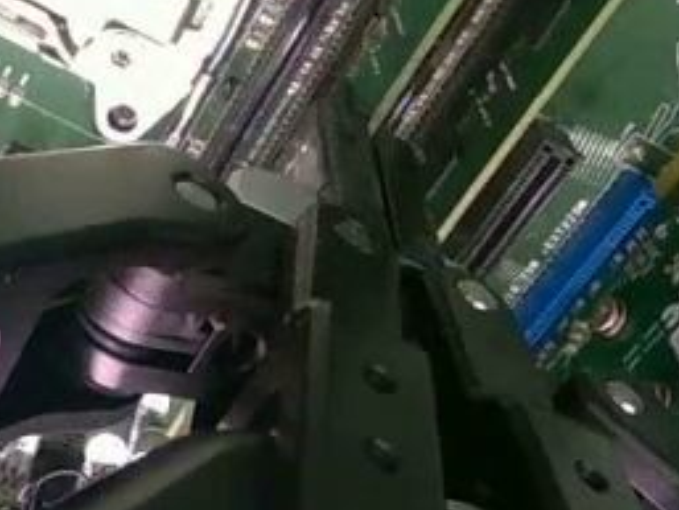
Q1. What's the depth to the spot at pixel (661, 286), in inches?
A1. 6.8 in

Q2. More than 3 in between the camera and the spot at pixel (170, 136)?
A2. yes

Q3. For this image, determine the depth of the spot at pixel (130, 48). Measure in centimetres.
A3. 17.5 cm

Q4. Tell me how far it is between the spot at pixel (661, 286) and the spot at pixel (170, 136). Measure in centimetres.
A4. 8.7 cm

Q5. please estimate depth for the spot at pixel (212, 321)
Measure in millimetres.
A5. 119 mm

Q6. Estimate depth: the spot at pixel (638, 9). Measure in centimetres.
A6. 17.8 cm

